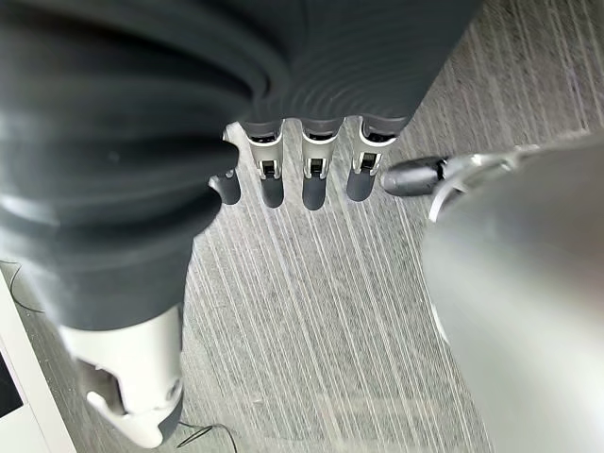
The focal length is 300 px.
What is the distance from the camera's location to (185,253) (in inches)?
2.71

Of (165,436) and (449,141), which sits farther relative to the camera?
(449,141)

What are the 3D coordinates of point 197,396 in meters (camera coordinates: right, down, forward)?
(-0.286, 0.498, 0.953)

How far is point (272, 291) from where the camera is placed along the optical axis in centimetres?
73.9

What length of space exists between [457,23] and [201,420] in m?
1.148

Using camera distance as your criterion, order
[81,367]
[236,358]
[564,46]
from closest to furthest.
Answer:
[81,367], [564,46], [236,358]

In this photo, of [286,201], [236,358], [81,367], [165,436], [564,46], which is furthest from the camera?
[236,358]

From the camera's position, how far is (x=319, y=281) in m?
0.678

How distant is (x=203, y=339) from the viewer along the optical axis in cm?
88.3

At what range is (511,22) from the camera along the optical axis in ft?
1.460

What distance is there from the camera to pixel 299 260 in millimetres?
687

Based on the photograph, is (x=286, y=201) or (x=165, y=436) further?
(x=286, y=201)

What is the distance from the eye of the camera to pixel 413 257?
0.582m

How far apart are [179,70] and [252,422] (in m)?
0.998

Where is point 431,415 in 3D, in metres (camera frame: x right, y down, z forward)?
(0.311, 0.376, 0.642)

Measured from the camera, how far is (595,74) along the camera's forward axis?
0.421 m

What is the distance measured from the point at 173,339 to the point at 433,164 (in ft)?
1.813

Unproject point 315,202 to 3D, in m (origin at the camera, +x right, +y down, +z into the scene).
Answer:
(0.019, -0.026, 0.198)

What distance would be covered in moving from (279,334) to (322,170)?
2.134 ft

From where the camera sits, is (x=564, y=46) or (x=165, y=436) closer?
(x=165, y=436)

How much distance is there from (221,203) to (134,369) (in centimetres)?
4.4

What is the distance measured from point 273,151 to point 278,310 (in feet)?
2.083

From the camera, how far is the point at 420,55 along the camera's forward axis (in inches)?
3.12
